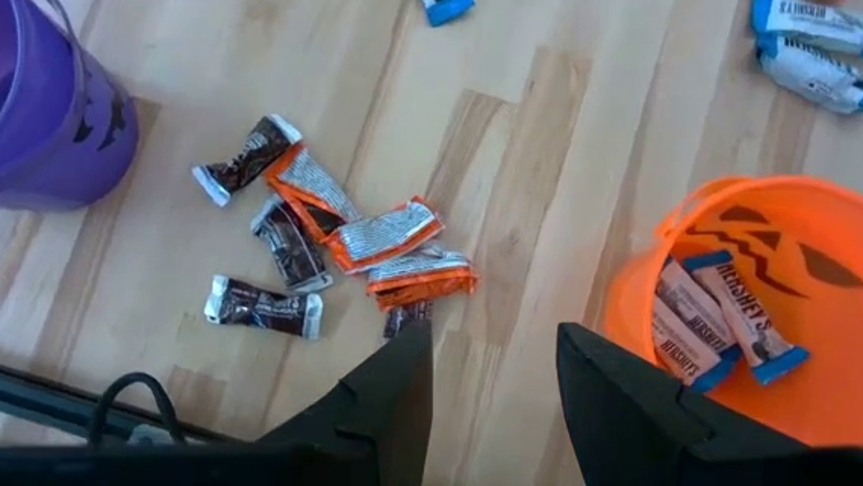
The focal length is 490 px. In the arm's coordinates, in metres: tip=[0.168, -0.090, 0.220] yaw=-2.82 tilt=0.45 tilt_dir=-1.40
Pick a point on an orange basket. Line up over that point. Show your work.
Orange basket: pixel (812, 239)
Going straight down, the gripper lands at: (444, 316)
Gap right in the picture: about 0.206 m
Gap up in the picture: about 0.044 m
Picture right, in the arm's axes = (cos(yaw), sin(yaw)) = (cos(-2.82), sin(-2.82)) = (-0.949, -0.316)
Picture up, in the arm's axes = (-sin(yaw), cos(yaw)) = (0.316, -0.949)
Move = gap right * picture right + gap up * picture up = 0.206 * (-0.949, -0.316) + 0.044 * (0.316, -0.949) = (-0.182, -0.107) m
Target = tip + move = (0.168, -0.090) + (-0.182, -0.107) = (-0.014, -0.197) m
Length of the move = sqrt((-0.182)^2 + (-0.107)^2) = 0.211 m
Lined up before moving (within 0.02 m)? 0.211 >= 0.02, so no
